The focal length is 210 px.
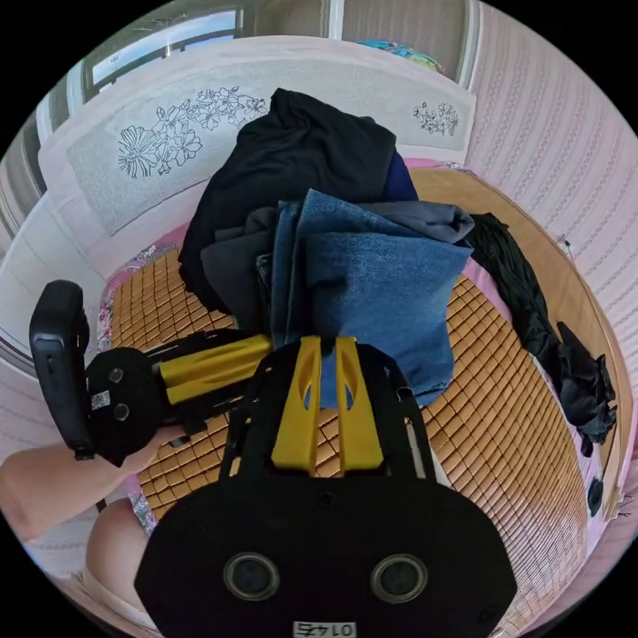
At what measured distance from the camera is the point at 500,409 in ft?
0.875

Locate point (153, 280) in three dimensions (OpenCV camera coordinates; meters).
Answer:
(-0.411, -0.102, 0.415)

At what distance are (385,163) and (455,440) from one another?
409 millimetres

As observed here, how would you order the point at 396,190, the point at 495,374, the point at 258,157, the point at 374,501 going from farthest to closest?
the point at 495,374 > the point at 396,190 > the point at 258,157 > the point at 374,501

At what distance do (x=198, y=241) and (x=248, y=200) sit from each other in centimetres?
7.4

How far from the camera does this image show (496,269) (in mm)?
413

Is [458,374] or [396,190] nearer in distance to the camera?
[396,190]

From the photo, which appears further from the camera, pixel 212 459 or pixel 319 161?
pixel 212 459

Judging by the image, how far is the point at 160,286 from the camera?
403 millimetres

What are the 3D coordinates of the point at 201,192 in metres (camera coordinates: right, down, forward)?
(-0.335, -0.364, 0.478)

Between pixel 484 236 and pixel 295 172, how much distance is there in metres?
0.568

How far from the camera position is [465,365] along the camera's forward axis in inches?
12.28

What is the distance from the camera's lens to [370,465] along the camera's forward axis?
53 millimetres

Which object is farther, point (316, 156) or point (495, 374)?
point (495, 374)

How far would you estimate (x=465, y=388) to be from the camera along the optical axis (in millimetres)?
290

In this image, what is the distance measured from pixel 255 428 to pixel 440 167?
4.186 ft

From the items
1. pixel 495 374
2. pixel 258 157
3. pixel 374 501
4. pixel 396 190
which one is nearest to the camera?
pixel 374 501

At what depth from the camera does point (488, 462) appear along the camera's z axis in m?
0.221

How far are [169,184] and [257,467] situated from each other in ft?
2.181

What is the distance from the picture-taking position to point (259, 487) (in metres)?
0.043

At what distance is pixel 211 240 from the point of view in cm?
20.6

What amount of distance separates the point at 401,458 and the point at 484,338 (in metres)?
0.426

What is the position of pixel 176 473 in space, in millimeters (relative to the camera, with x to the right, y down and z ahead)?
(-230, 235, 221)
